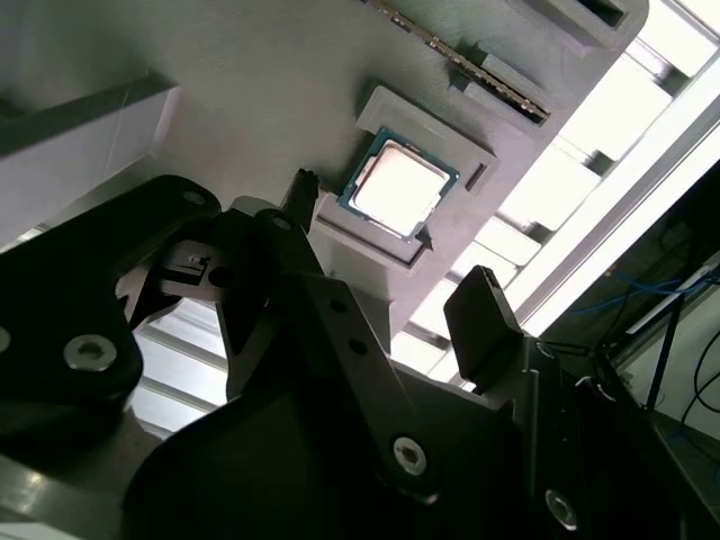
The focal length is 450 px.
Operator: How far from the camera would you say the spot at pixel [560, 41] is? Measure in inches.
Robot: 6.5
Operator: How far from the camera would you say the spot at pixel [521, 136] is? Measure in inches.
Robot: 7.2
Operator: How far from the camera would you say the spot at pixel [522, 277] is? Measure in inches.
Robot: 8.9
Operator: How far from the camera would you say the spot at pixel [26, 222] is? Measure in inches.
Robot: 4.6
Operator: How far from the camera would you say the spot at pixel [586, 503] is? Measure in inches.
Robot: 2.8
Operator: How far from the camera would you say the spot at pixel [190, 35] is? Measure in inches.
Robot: 6.6
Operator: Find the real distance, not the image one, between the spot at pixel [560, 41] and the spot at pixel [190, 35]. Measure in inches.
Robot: 5.5
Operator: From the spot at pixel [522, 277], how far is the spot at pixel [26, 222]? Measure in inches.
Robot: 8.1
